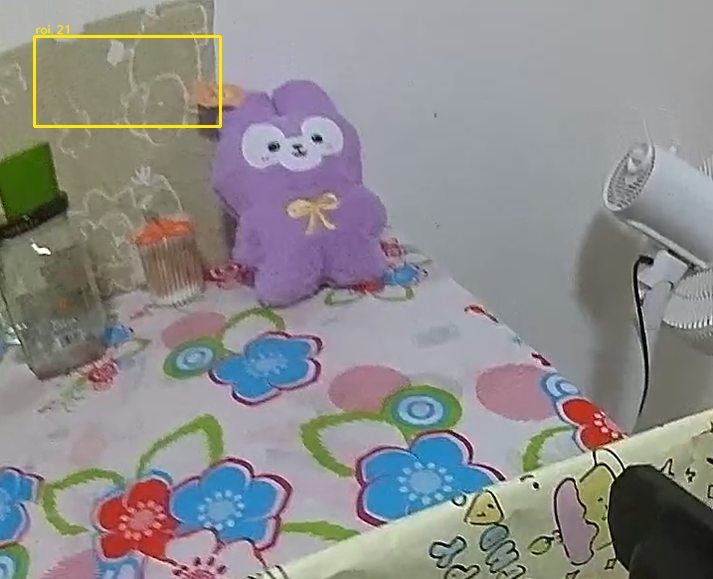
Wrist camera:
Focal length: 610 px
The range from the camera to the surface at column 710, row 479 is 19.1 cm.
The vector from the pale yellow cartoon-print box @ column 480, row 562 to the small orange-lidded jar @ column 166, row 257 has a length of 44.8 cm.
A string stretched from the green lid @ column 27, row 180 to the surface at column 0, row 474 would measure 21.7 cm.
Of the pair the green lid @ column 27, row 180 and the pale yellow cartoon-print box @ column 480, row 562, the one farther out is the green lid.
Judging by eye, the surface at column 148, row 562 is 28.5 cm from the camera.
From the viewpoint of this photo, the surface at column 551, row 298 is 81.9 cm away.
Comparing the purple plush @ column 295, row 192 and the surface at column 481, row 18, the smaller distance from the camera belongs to the purple plush @ column 295, row 192.
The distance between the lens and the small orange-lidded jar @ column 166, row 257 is 54.7 cm.
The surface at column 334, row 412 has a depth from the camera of 38.0 cm.
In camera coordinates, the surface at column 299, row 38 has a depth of 59.0 cm.
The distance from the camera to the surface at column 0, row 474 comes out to 37.4 cm.
